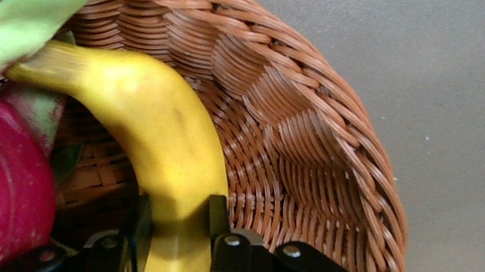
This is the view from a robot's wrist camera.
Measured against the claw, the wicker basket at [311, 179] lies right.
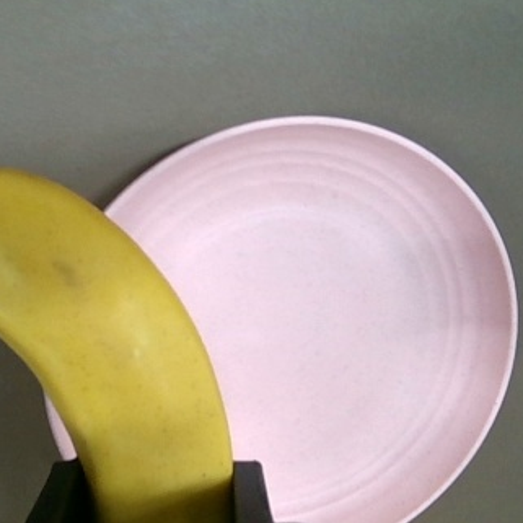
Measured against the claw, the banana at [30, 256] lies left.
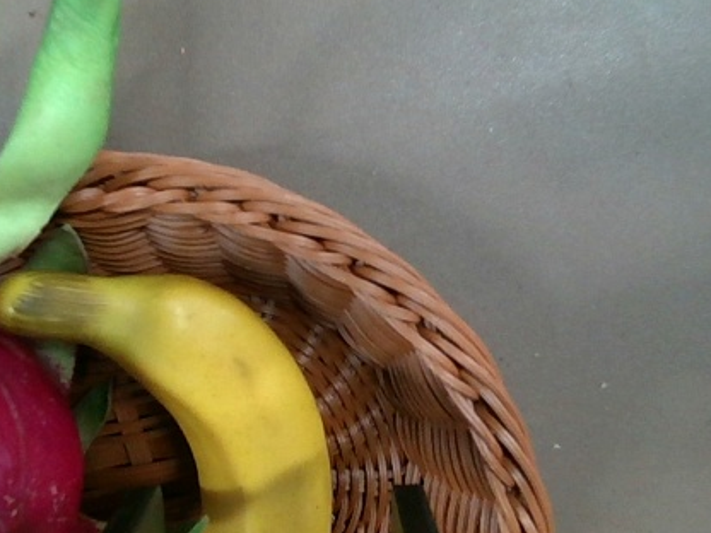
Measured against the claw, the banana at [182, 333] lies left.
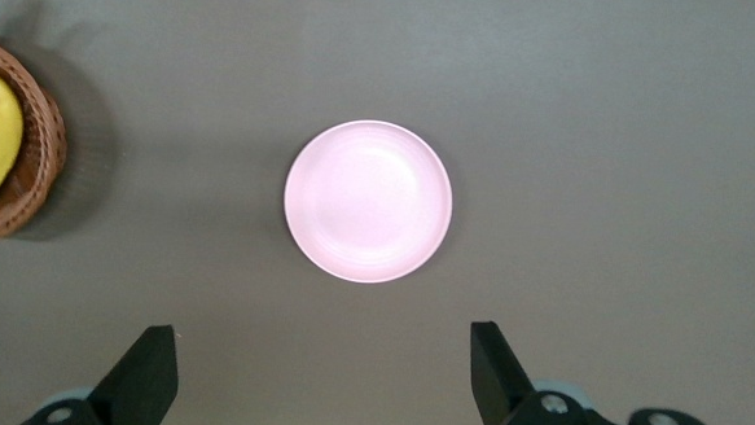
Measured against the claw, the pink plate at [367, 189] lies right.
